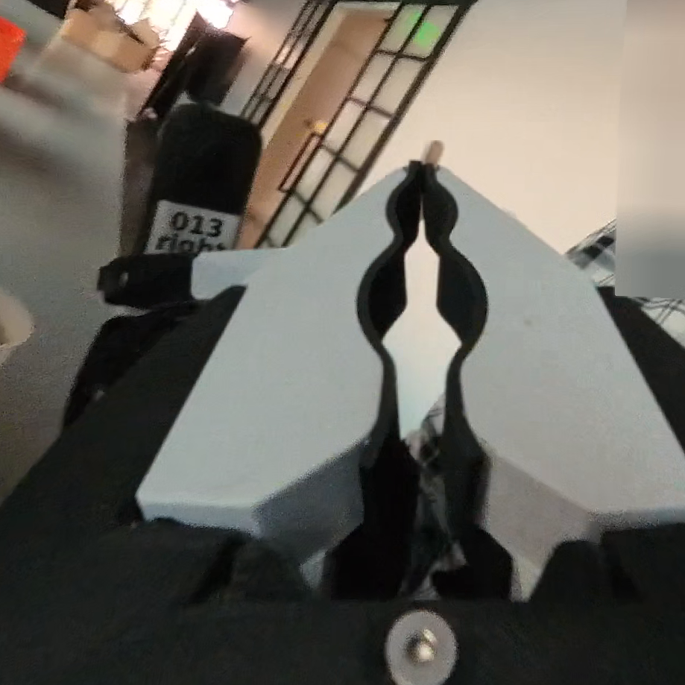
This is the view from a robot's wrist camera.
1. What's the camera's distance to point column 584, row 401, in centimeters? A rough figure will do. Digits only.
7
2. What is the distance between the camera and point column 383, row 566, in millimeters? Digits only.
339
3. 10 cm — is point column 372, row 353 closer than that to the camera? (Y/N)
Y.
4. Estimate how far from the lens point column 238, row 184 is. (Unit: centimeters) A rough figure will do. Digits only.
30
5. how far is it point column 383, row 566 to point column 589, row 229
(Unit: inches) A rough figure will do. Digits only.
77
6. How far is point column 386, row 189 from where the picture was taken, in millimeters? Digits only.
116
